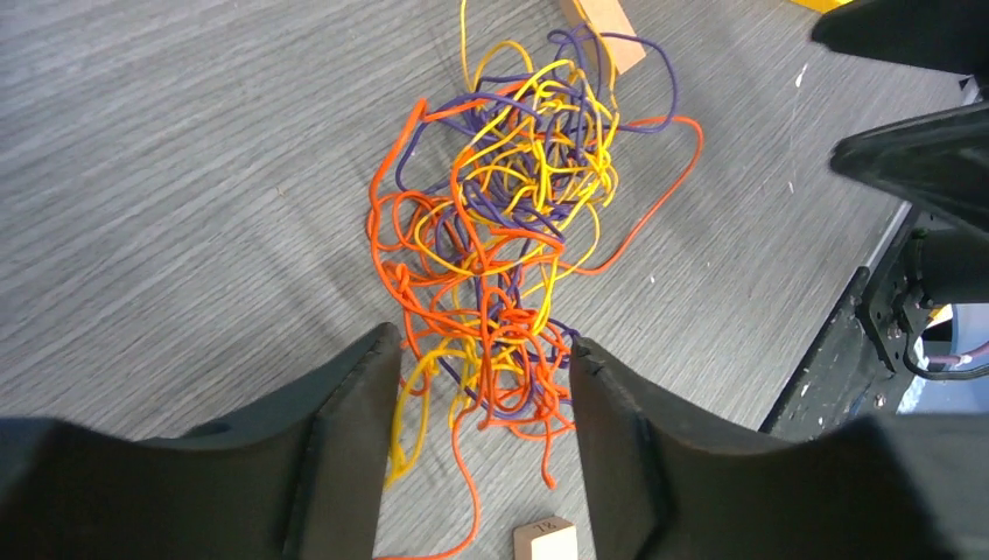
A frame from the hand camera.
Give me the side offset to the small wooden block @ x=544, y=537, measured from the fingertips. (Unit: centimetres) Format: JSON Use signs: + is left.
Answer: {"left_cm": -2.4}
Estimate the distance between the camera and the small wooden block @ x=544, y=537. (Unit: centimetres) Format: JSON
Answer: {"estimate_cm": 21.2}
